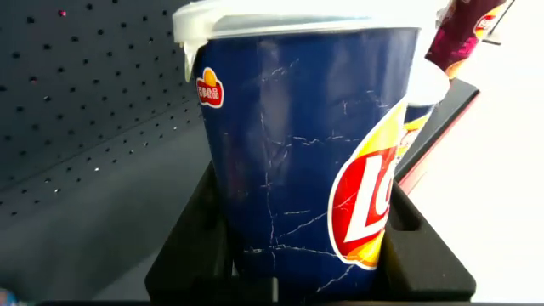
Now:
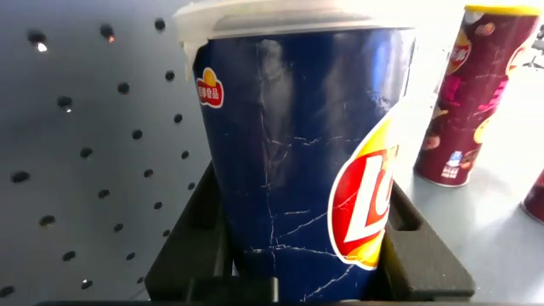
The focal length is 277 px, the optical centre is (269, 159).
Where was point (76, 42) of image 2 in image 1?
out of view
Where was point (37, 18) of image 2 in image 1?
out of view
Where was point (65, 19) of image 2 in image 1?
out of view
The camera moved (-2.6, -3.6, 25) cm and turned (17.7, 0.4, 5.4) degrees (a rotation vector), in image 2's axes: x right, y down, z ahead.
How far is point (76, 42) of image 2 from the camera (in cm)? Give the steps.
Same point in image 1: out of view, so can't triangulate
Depth by eye: about 12.6 cm
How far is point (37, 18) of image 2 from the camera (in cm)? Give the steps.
Same point in image 1: out of view, so can't triangulate
Depth by eye: about 11.8 cm
